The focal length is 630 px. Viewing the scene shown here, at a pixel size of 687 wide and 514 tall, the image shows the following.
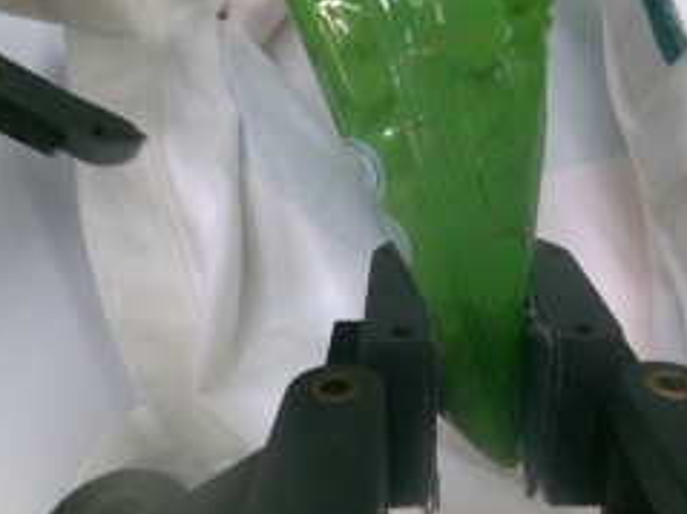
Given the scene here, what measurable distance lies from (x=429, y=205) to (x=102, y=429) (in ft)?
0.733

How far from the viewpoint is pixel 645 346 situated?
171 millimetres

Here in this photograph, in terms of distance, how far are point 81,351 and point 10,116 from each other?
5.40 inches

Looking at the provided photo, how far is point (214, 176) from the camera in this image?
0.720ft

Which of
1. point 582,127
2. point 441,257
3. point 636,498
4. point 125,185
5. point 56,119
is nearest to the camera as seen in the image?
point 636,498

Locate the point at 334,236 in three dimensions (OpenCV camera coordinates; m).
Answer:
(-0.002, -0.007, 0.217)

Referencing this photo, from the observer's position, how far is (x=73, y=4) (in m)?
0.250

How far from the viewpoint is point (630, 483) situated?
67mm

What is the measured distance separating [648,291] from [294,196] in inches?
4.77

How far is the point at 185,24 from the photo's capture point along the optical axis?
0.255 metres

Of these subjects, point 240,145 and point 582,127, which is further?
point 240,145

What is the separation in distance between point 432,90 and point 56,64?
30.8 centimetres

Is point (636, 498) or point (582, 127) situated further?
point (582, 127)

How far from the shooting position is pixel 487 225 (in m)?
0.085

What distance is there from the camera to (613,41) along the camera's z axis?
16.4cm

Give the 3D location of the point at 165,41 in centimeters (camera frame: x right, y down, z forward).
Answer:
(-6.9, -8.5, 25.3)

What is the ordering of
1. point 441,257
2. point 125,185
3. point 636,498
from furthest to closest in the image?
point 125,185
point 441,257
point 636,498

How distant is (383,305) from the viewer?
3.37 inches

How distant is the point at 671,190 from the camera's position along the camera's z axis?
0.468 feet

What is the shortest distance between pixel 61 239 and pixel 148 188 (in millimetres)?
101

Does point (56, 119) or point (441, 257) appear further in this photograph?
point (56, 119)

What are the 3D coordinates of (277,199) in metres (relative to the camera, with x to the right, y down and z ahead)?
(-0.023, -0.021, 0.226)
